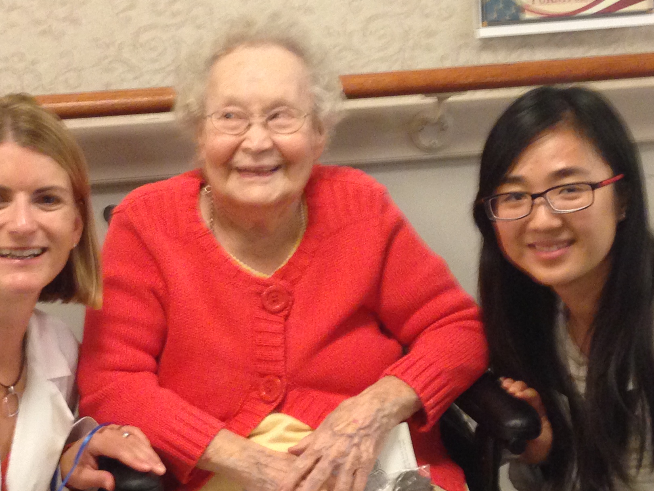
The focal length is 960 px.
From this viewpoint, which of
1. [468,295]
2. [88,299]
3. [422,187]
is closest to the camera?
[88,299]

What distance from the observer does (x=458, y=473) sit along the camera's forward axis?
1.56 meters

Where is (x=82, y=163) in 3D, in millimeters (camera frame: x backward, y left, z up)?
(-1364, 349, 116)

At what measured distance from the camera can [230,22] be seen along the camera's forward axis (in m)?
1.73

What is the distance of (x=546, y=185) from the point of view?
1412mm

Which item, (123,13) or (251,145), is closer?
(251,145)

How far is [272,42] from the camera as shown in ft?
5.25

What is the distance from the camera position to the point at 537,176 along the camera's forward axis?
1414mm

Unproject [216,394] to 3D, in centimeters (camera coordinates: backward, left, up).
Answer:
(-152, 18, -24)

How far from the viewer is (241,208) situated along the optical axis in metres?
1.54

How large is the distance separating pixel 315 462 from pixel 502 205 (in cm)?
47

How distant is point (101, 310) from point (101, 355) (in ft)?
0.24

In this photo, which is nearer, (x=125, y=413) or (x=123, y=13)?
(x=125, y=413)

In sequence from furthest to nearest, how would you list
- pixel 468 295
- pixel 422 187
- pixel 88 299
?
pixel 422 187 → pixel 468 295 → pixel 88 299

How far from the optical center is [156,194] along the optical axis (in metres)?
1.58

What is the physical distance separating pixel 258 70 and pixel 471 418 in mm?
664

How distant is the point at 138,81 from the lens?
182 cm

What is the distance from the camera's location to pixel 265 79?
5.01 ft

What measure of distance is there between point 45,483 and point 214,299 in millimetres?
393

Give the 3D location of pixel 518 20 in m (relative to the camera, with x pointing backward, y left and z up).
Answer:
(-1.95, -0.37, 0.43)

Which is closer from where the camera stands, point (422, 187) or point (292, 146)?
point (292, 146)

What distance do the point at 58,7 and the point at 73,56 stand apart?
89 mm

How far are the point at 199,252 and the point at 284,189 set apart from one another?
0.17 meters
